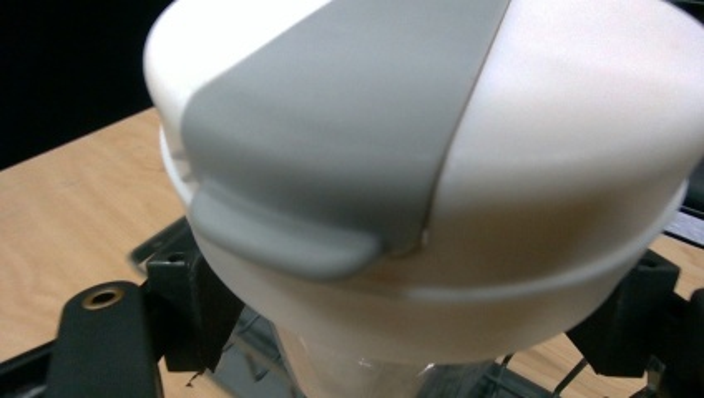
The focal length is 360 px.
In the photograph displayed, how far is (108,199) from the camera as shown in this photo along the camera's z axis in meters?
0.361

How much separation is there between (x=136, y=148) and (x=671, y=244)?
0.573 m

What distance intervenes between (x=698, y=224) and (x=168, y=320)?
469 mm

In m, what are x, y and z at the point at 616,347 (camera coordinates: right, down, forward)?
(0.054, 0.030, 0.072)

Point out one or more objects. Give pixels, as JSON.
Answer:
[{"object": "container", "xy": [432, 184]}]

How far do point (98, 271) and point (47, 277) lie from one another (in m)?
0.038

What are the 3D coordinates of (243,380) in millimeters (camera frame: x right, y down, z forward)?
(-68, 115, 228)

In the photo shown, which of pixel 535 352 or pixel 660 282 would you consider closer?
pixel 660 282

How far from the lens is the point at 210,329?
0.246 ft

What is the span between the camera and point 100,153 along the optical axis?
0.422 m

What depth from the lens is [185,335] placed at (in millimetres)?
72

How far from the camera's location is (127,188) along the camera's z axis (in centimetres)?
37.5

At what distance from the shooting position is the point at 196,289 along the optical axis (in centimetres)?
7.0

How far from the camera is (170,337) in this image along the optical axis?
7.2 cm

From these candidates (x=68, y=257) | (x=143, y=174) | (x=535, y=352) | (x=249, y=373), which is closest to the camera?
(x=249, y=373)

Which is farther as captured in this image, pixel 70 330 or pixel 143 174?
pixel 143 174

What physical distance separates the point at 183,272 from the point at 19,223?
1.255 ft

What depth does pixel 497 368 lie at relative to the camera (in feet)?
0.735
